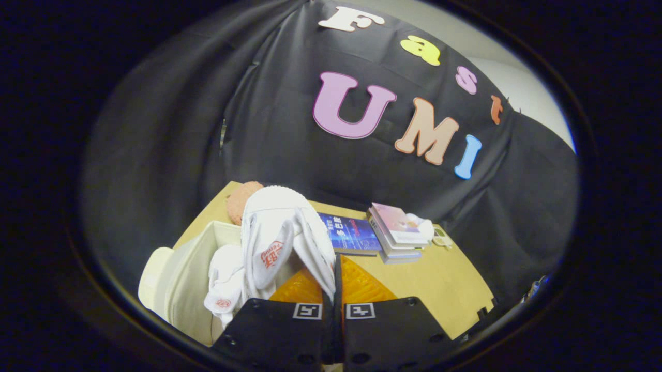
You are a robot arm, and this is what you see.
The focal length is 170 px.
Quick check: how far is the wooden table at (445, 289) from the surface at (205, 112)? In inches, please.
Best guess: 42.4 in.
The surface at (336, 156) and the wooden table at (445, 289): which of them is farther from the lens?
The surface at (336, 156), it's more distant.
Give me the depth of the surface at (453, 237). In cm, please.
Roughly 98.0 cm.
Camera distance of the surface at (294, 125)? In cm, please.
The camera is 63.0 cm from the surface at (294, 125).
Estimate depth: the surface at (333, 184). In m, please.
Maybe 0.777 m.
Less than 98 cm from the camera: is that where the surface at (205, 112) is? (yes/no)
yes
